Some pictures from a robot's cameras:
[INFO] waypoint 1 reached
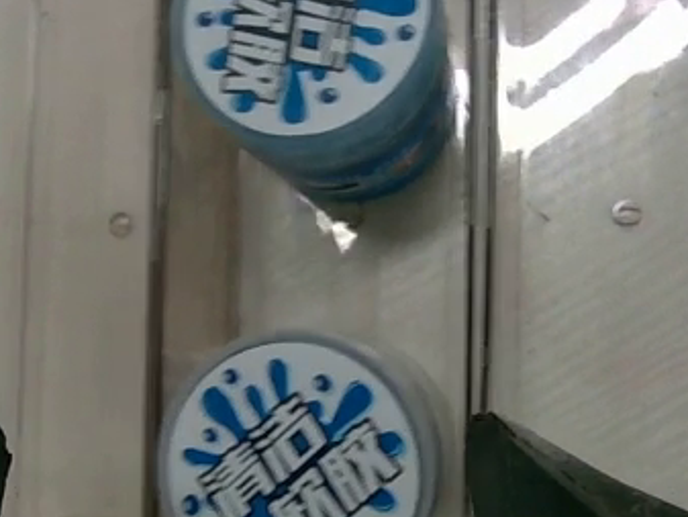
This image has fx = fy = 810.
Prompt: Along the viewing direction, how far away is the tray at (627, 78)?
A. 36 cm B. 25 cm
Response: B

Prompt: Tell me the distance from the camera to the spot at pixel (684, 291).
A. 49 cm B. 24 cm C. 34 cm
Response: B

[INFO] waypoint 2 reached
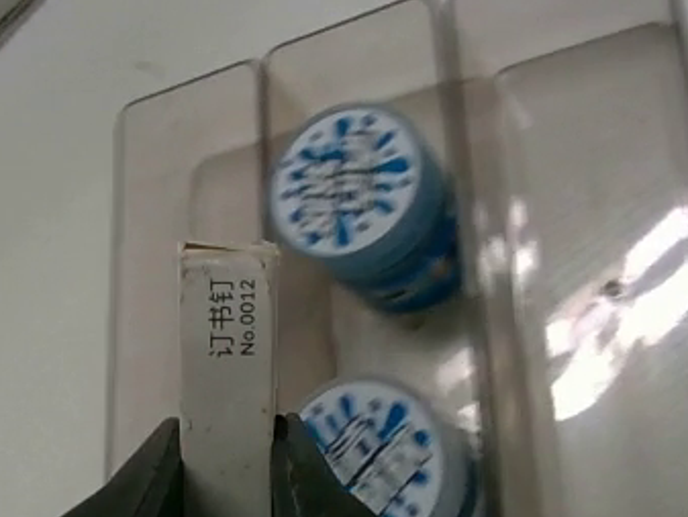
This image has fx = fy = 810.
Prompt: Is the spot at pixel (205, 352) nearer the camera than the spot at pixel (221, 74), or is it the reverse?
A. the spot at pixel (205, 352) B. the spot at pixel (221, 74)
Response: A

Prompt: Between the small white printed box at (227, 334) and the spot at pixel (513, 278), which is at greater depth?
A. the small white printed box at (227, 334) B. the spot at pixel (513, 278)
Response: B

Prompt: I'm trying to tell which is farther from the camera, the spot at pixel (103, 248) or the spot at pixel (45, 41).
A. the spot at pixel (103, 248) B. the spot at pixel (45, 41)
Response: B

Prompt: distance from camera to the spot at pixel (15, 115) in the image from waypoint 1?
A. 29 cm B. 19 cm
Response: A

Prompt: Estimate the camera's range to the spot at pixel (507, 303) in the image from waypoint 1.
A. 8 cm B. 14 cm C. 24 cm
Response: C

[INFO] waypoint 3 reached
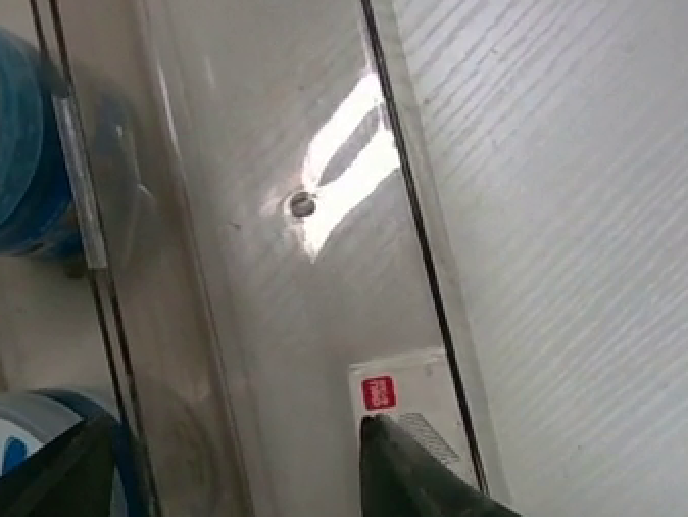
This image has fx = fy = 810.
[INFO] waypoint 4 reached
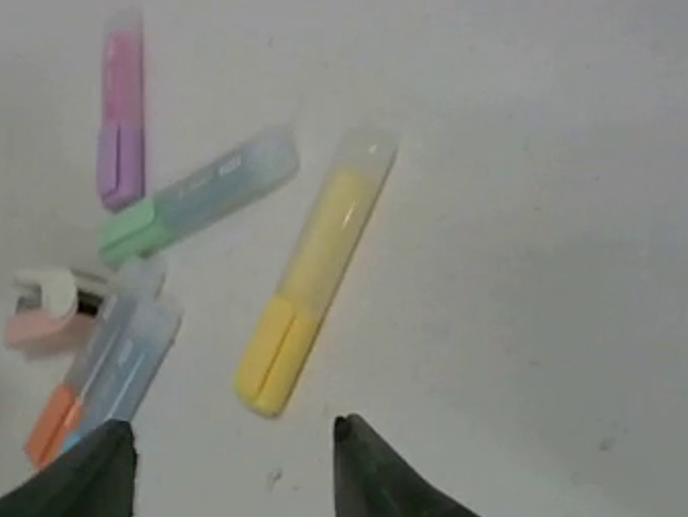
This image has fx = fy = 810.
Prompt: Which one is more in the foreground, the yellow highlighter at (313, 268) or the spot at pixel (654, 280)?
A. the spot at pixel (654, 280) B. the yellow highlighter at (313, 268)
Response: A

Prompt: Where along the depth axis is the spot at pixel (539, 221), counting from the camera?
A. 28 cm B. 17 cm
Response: A

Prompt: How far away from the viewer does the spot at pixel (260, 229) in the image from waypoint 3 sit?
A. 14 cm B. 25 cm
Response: B

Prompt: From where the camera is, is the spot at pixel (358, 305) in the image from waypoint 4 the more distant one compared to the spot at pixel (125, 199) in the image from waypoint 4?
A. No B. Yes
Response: A

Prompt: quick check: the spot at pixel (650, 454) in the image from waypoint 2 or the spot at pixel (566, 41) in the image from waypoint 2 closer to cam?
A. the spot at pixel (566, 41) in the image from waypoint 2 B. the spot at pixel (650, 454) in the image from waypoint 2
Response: B

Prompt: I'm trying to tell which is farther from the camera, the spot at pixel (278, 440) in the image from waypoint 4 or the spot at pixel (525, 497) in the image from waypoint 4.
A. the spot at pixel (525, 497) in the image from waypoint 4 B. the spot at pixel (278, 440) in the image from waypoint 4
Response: B

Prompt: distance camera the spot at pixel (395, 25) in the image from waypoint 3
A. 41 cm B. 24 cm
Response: B

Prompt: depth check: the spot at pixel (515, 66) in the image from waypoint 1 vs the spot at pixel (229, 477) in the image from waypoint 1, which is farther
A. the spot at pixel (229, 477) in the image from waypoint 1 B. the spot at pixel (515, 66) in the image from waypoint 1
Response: B

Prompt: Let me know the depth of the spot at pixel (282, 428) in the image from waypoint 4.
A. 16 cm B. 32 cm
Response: B

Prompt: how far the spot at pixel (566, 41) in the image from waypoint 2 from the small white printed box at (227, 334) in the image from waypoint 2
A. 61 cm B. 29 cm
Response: B

